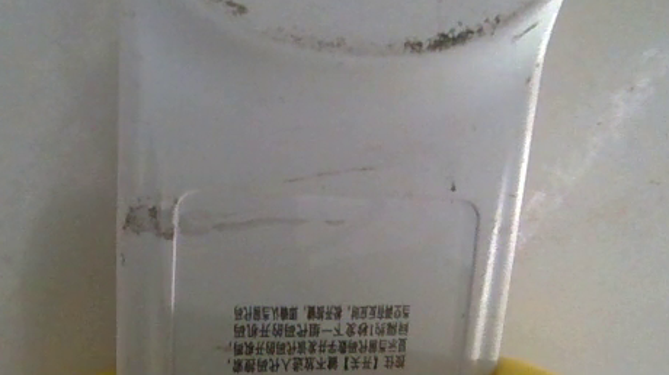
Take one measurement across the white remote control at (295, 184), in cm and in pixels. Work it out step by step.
Actual span ≈ 5.3 cm
Opposite edges: (118, 183), (524, 187)
Apparent span = √((524 − 118)² + (187 − 183)²) = 406 px
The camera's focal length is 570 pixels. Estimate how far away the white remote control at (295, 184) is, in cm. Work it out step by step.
Distance from the camera = focal length × actual span ÷ apparent span = 570 × 5.3 ÷ 406 = 7.4 cm
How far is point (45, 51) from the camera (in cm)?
8.0
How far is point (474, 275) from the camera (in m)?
0.08
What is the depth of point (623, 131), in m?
0.09
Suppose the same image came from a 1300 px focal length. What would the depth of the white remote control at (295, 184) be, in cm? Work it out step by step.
Distance from the camera = focal length × actual span ÷ apparent span = 1300 × 5.3 ÷ 406 = 17.0 cm
